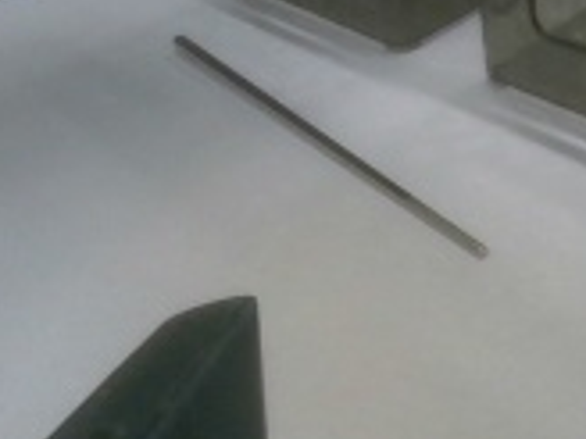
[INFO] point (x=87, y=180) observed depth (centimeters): 35
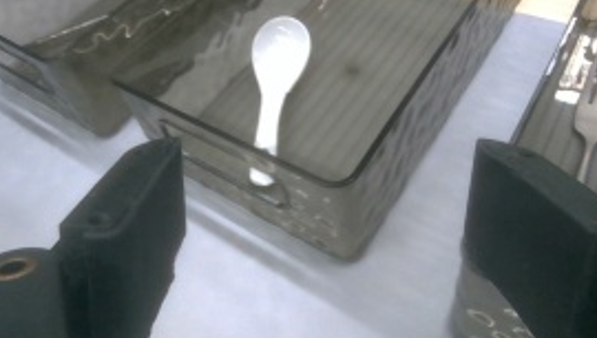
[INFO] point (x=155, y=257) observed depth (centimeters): 8
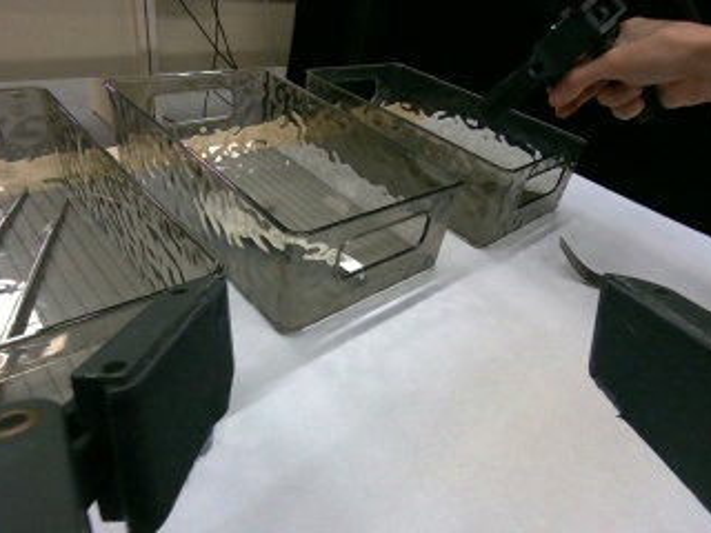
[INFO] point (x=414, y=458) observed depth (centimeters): 25
